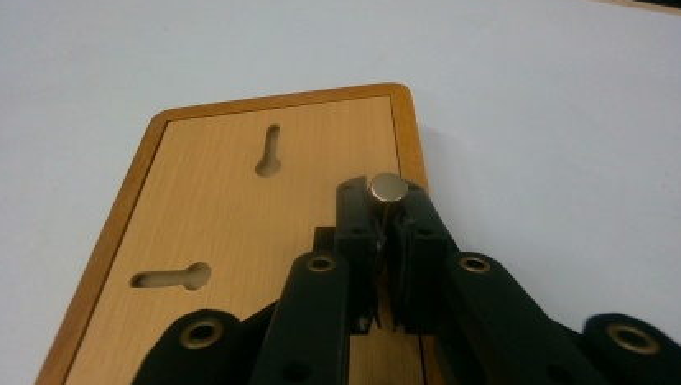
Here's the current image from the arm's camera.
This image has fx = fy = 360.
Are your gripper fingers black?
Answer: Yes, they're black.
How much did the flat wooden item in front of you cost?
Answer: I can't tell its price from the photo.
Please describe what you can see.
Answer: My dark gripper is holding a short, round-ended metal piece over a wooden board with two keyhole-shaped slots, which rests on a plain pale surface.
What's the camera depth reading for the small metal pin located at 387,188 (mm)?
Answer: 89 mm.
